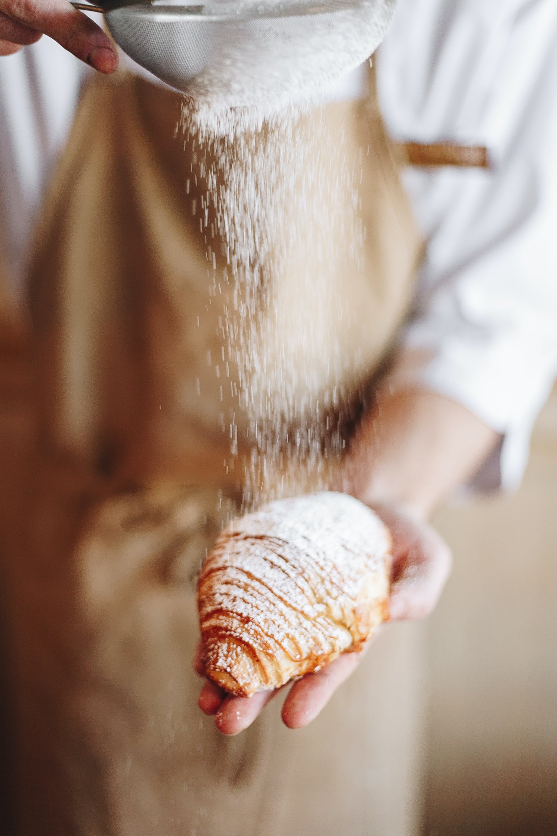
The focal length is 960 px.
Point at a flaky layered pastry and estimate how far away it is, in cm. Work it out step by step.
Location: (292, 589)
Edges: (205, 673), (373, 512)
Size in the image = sqrt((373 - 205)**2 + (673 - 512)**2) = 233 px
Actual size ~ 11.0 cm
Depth = focal length * actual size / size in the image = 960 * 11.0 / 233 = 45.3 cm
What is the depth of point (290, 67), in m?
0.440
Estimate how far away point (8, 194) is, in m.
0.635
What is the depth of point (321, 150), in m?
0.587
